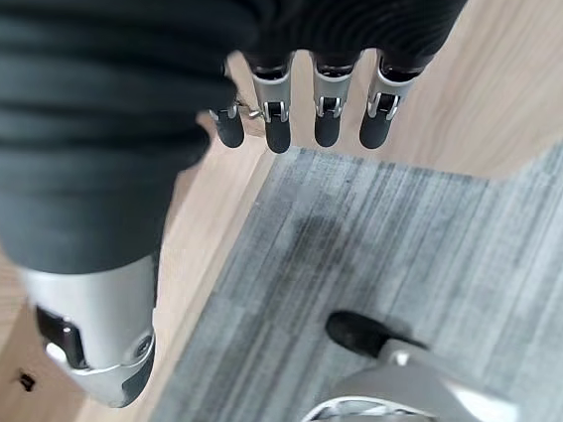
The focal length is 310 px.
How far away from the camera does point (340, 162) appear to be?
66.6 cm

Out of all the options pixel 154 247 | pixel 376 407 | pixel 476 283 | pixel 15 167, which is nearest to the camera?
pixel 15 167

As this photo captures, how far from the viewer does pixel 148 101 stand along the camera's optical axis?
47 mm

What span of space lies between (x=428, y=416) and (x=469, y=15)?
0.301 metres

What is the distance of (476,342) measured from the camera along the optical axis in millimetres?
556

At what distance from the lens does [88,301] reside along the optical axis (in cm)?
6.4

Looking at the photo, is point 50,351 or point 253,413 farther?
point 253,413

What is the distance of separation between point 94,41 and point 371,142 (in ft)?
0.527

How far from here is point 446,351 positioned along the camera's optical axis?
1.841 ft

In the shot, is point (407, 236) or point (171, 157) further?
point (407, 236)

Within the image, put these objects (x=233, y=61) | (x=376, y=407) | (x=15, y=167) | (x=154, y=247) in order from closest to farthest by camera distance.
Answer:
(x=15, y=167) → (x=154, y=247) → (x=376, y=407) → (x=233, y=61)

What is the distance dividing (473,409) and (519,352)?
33.0 cm

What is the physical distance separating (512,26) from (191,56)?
0.322m

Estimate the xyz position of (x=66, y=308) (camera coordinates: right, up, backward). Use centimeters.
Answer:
(-4.5, -2.0, -6.3)

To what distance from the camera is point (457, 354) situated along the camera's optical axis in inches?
21.92

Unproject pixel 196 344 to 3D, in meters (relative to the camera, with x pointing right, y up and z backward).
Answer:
(-0.181, -0.282, -0.655)

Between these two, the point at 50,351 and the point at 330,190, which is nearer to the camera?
the point at 50,351

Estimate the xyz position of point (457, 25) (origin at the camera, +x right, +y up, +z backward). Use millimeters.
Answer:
(150, 159, -278)

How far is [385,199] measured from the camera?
2.079ft

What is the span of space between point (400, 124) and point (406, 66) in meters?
0.384

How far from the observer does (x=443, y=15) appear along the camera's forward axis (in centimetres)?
7.6

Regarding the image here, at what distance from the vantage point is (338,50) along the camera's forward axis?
85 mm

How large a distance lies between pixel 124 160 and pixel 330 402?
8.83 inches
